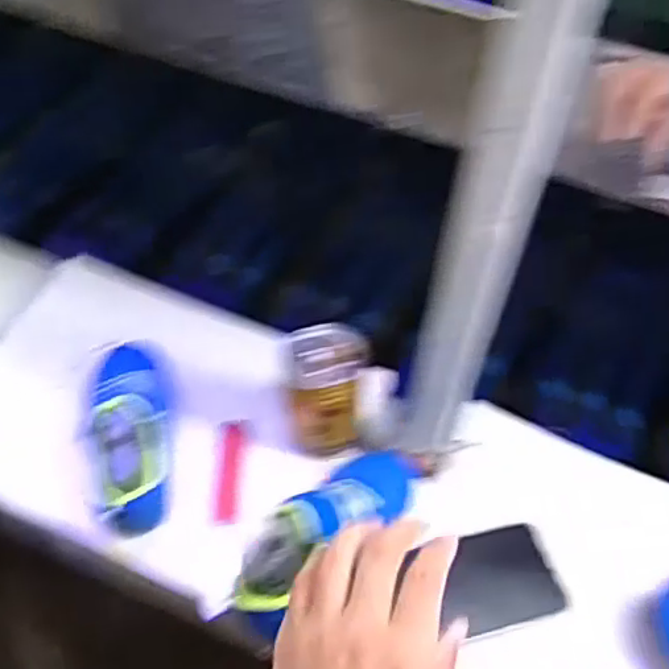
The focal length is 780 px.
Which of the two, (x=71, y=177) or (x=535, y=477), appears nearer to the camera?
(x=535, y=477)

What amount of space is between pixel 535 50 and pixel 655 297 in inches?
23.22

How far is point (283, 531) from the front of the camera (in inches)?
19.37

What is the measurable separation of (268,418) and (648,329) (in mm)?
450

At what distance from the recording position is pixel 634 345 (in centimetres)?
86.9

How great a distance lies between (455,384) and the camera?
0.556m

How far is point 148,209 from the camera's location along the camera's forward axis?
3.271ft

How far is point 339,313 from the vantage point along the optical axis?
36.09 inches

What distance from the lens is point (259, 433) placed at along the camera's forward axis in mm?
664

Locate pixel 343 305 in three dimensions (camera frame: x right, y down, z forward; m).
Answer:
(0.010, -0.029, 0.919)

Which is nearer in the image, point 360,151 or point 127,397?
point 127,397

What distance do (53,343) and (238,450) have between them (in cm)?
19.8

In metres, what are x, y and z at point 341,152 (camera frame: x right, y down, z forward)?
(0.006, -0.216, 1.017)

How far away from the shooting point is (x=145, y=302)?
727mm

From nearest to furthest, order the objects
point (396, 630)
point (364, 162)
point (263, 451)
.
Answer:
point (396, 630) → point (263, 451) → point (364, 162)

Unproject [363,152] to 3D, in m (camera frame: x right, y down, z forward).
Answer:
(0.034, -0.214, 1.013)

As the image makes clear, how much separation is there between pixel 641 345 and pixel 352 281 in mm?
352

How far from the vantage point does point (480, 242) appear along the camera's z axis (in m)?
0.458

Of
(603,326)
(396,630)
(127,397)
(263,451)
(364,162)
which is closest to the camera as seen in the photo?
(396,630)

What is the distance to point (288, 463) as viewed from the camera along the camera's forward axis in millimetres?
616

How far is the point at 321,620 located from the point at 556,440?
318 mm

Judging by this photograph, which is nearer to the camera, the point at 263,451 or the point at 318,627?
the point at 318,627

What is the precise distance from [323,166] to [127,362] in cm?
47.0
